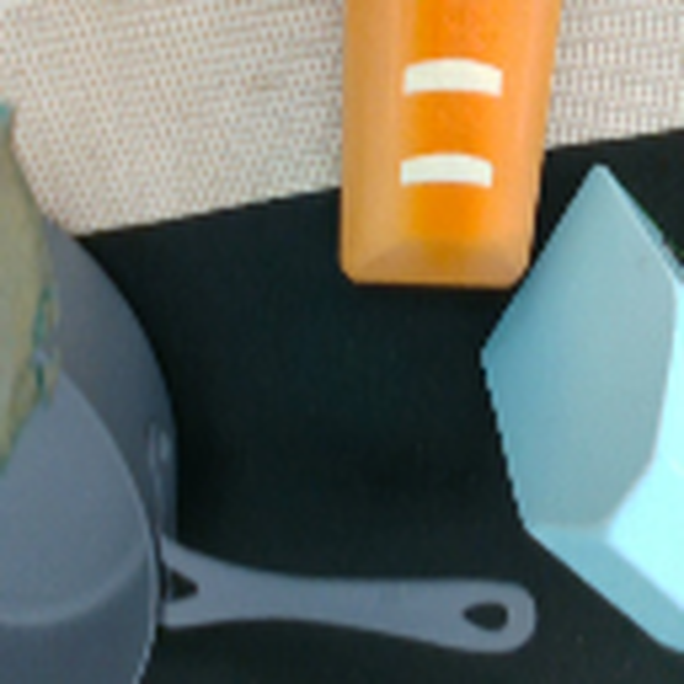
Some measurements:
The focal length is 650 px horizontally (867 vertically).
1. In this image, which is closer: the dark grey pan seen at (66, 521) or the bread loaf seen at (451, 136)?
bread loaf
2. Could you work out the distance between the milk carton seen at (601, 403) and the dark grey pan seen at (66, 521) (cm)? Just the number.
15.2
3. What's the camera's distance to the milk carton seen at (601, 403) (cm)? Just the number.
14.1
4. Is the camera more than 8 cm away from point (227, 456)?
yes
